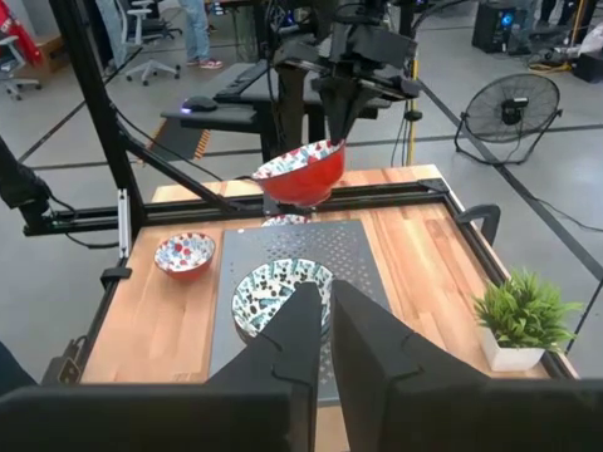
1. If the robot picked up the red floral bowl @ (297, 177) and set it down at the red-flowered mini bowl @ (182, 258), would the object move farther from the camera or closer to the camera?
Farther.
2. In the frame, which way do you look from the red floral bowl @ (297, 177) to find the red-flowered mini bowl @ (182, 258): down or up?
Down.
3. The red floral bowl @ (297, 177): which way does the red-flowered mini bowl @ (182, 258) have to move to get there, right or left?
Right.
